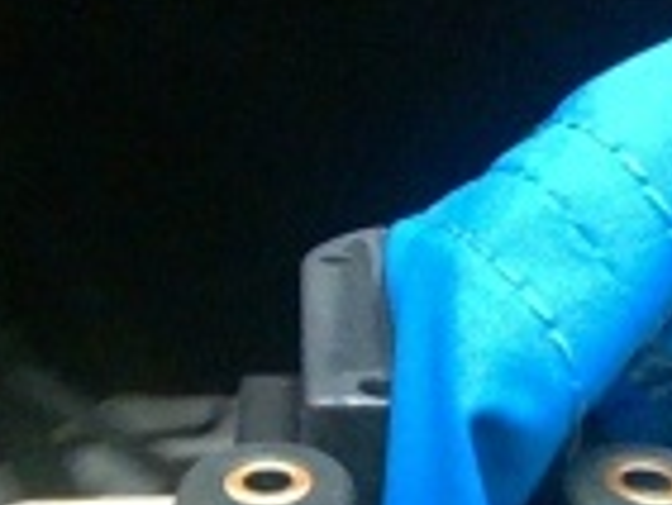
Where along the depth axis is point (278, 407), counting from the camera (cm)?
Maybe 8.6 centimetres.

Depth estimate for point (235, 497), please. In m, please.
The depth is 0.071 metres.

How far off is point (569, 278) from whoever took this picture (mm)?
Its depth is about 80 millimetres.

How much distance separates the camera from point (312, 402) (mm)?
I'd say 80 millimetres.

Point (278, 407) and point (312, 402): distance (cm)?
Estimated: 0.8 centimetres.

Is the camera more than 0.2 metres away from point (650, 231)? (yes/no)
no

